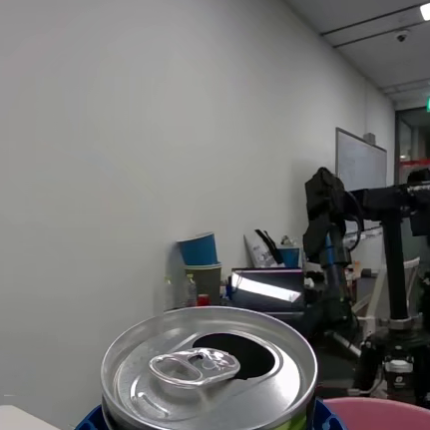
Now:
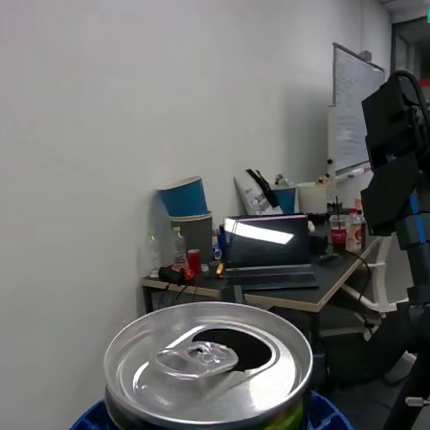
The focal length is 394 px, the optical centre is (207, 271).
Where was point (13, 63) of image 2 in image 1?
[74, 137]
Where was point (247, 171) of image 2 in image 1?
[256, 231]
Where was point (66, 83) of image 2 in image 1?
[111, 153]
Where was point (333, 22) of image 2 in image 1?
[339, 109]
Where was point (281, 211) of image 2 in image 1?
[284, 266]
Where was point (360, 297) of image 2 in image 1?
[349, 345]
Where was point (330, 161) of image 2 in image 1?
hidden
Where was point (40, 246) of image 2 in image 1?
[77, 280]
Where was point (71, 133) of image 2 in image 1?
[111, 191]
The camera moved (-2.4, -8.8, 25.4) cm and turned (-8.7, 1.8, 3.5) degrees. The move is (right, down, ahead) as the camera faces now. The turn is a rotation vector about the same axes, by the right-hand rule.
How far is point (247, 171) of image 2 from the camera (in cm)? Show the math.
Same point in image 1: (256, 231)
Lens distortion: small
Corrected for the turn = (256, 231) rotated by (8.7, -1.8, -3.5) degrees = (240, 167)
Shift in x = 240 - 247 = -7 px, too small to triangulate
Depth by eye ≈ 236.7 cm
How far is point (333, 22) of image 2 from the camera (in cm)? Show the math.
Same point in image 1: (339, 109)
Lens distortion: too large to triangulate
Depth by eye ≈ 338.6 cm
